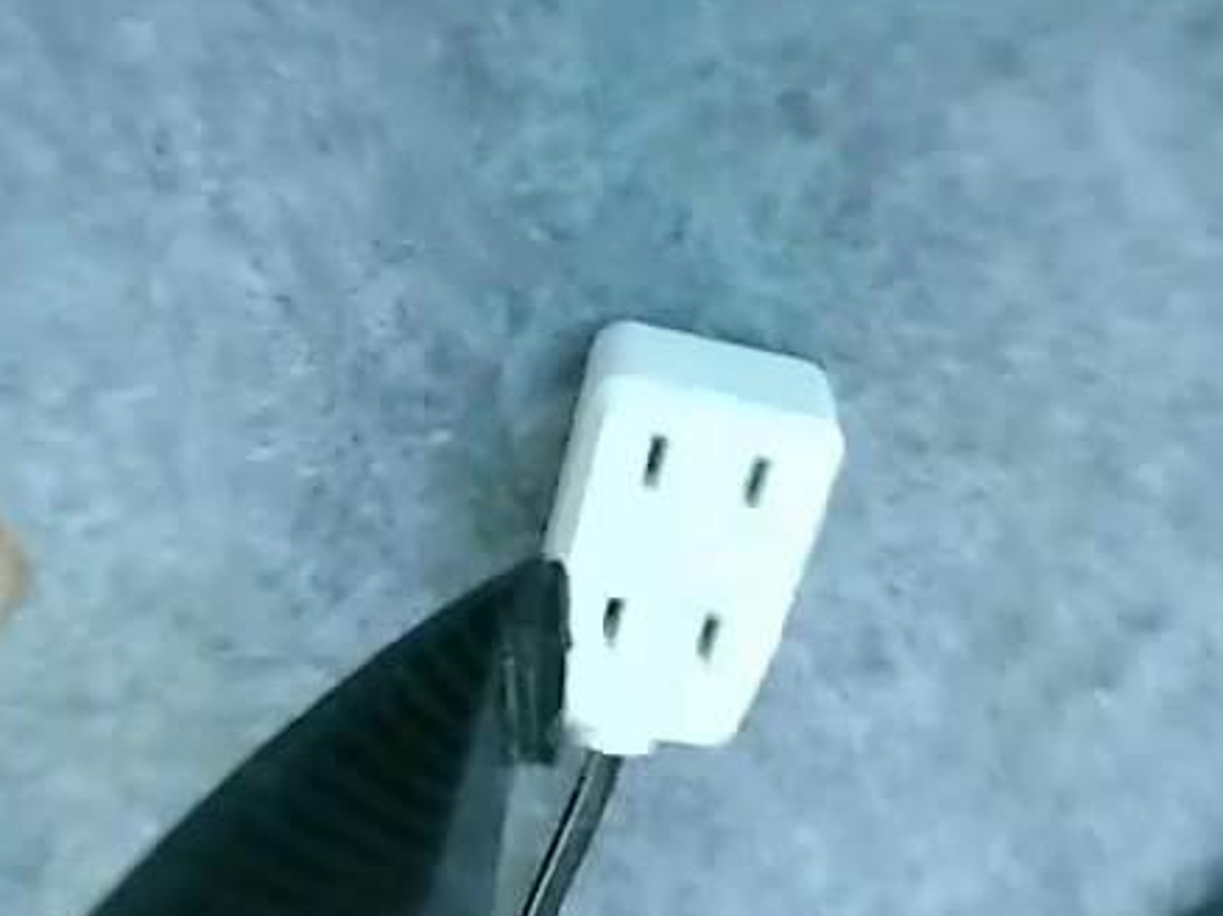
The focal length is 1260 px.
How big is the white plug seen at (707, 445) along its longest side? Roughly is fine.

52mm

20mm: is the white plug seen at (707, 445) wider than that? (yes/no)

yes

What distance separates the white plug seen at (707, 445) from the camera? Roughly is fine.

141mm

